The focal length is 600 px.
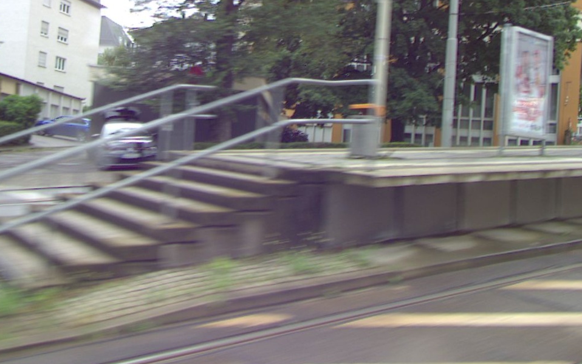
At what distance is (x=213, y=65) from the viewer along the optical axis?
16.7m

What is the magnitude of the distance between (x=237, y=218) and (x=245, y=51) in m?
12.3

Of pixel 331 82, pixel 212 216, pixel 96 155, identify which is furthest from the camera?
pixel 331 82

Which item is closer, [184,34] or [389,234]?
[389,234]

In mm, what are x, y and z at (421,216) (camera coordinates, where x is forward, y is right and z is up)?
(7703, 1526, -377)

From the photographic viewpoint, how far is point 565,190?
10076 mm

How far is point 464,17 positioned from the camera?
2760 cm

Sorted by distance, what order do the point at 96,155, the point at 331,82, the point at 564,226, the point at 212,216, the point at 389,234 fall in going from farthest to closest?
the point at 331,82
the point at 96,155
the point at 564,226
the point at 389,234
the point at 212,216

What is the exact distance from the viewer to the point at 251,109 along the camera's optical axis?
68.9 feet

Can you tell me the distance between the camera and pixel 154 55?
55.4ft

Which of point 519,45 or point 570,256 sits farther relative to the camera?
point 519,45

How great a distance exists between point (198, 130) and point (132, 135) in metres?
4.80

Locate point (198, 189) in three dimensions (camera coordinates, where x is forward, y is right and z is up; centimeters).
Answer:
(606, -94, -8)

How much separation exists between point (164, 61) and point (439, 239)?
11.9m

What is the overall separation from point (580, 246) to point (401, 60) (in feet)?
69.9

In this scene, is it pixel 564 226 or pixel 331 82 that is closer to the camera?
pixel 564 226

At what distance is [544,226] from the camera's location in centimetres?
824

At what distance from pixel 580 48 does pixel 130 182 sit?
4208 centimetres

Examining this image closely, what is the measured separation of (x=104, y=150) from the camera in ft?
53.9

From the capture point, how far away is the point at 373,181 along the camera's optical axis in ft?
23.3

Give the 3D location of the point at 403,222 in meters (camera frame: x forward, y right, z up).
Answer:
(7.47, 1.27, -0.44)

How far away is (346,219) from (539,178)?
159 inches

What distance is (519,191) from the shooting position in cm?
917
